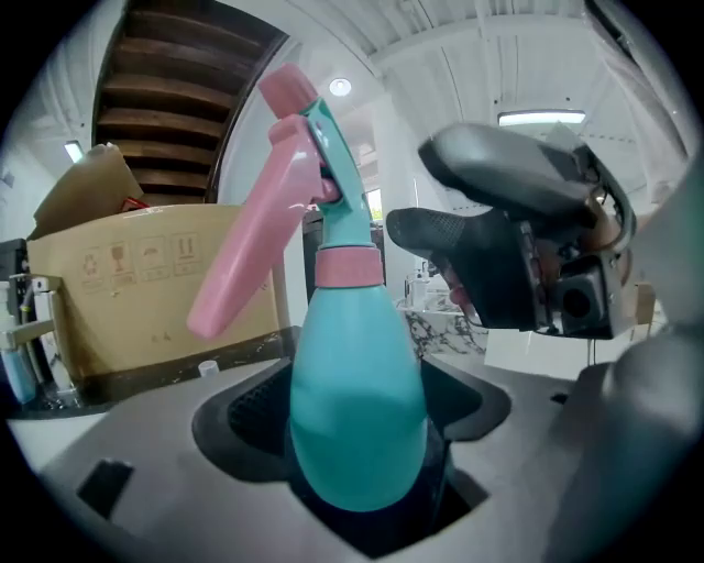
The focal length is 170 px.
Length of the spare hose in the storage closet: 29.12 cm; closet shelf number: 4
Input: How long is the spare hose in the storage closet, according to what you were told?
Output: 29.12 cm
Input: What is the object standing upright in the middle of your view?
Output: A teal and pink spray bottle
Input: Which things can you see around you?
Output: A spray bottle, cardboard box, wooden stairs, robotic gripper and ceiling lights
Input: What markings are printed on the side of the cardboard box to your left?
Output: It has a row of square shipping and handling symbols, including a glass and upward arrows.
Input: Which sits further from the lens, the spot at [256, 335] or the bottle at [358, 408]?
Output: The spot at [256, 335].
Input: Which object has the greater depth, the spot at [318, 228] or the spot at [399, 136]?
Output: The spot at [399, 136].
